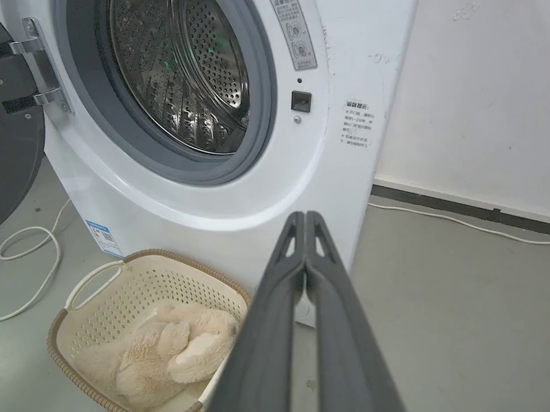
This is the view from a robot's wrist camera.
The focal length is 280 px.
Range to the point at column 4, row 329? Use centimetres. No need to be exact. -> 62 cm.
How far are the point at column 377, row 216 and the point at column 4, row 329 from each other? Use centimetres. No need to be exact. -> 97 cm.
If you stretched a string from the point at column 178, row 232 straight to the point at column 302, row 138, how long would it be? Use centimetres. No need to be exact. -> 32 cm.
What depth does the camera see the point at column 177, row 264 at? Use centimetres. No need to be exact. -> 57 cm.
